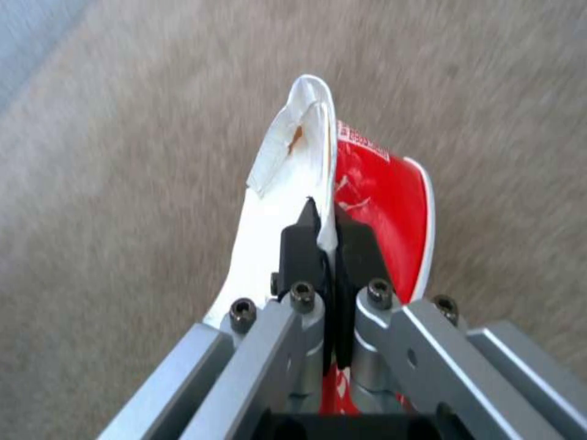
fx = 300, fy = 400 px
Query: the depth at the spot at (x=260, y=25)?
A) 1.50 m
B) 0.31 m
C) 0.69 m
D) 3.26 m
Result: B)
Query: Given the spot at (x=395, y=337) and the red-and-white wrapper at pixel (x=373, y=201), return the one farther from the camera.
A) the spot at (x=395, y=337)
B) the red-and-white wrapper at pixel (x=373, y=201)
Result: B)
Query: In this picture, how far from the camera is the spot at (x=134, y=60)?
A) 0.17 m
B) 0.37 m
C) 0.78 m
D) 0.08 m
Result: B)
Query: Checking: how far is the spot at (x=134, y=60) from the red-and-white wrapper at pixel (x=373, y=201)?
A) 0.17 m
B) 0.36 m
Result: B)
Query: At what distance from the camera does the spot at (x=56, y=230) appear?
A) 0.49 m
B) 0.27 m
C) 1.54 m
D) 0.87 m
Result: B)
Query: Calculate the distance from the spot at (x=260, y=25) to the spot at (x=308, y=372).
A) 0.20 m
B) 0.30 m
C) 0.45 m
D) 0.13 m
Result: B)
